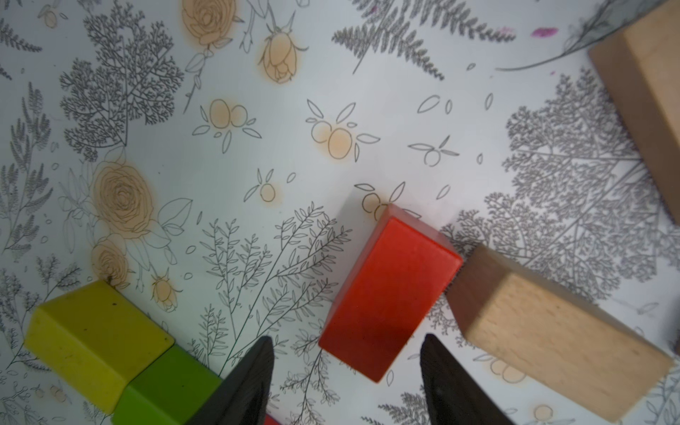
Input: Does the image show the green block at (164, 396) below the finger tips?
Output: Yes.
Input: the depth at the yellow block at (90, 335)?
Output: Roughly 4.9 in from the viewpoint.
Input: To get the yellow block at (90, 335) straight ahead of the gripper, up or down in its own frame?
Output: Move the gripper down.
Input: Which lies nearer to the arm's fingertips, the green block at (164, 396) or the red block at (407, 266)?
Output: Looks like the red block.
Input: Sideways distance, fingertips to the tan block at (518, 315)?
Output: Should be 2.4 in right.
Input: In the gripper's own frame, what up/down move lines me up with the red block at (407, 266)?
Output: For the arm to point straight at the red block at (407, 266), its up/down shift in the tool frame is 1.3 in up.
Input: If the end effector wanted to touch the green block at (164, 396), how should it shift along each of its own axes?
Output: Move 3.7 in left, 1.9 in down and 0.3 in forward.
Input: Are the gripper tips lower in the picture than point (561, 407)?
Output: No.
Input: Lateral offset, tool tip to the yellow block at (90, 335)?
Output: Best guess: 5.2 in left.
